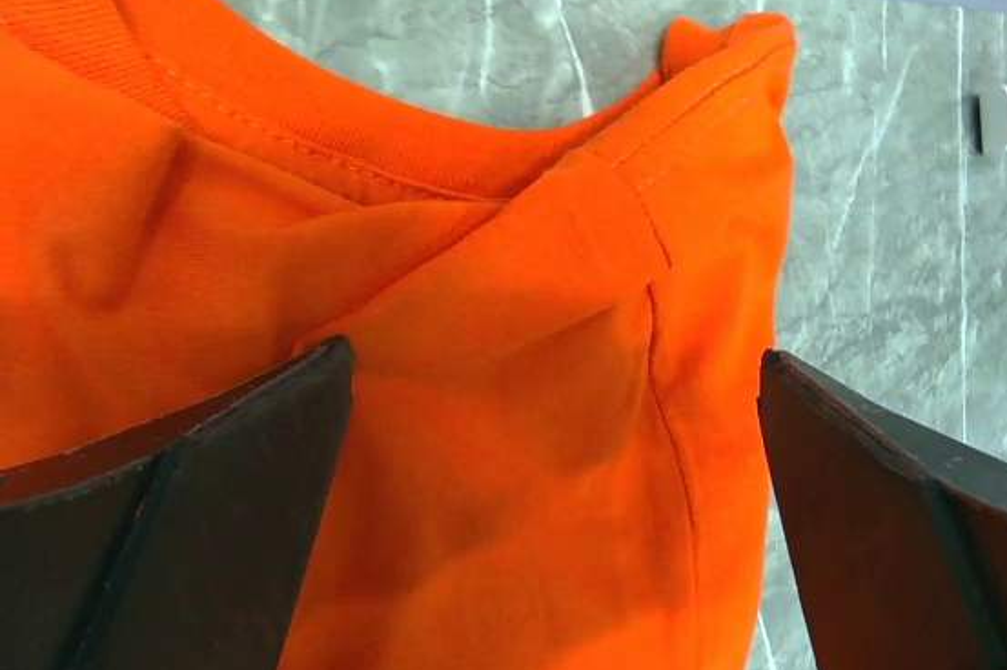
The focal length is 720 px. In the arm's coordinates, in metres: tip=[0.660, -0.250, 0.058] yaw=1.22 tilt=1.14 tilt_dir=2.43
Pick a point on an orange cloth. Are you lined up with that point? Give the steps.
Orange cloth: at (549, 295)
Where the gripper would land if lowered straight down: (509, 363)
Error right in the image ≈ 0.004 m
Error up in the image ≈ 0.015 m
Image right, in the arm's axes = (cos(yaw), sin(yaw)) = (cos(1.22), sin(1.22)) = (0.344, 0.939)
Image up, in the arm's axes = (-sin(yaw), cos(yaw)) = (-0.939, 0.344)
Move = error right × image right + error up × image up = 0.004 × (0.344, 0.939) + 0.015 × (-0.939, 0.344) = (-0.013, 0.009) m
Goal = tip + move = (0.660, -0.250) + (-0.013, 0.009) = (0.647, -0.241) m
Distance to move = √((-0.013)² + 0.009²) = 0.016 m
Lined up (within 0.02 m)? 0.016 < 0.02, so yes
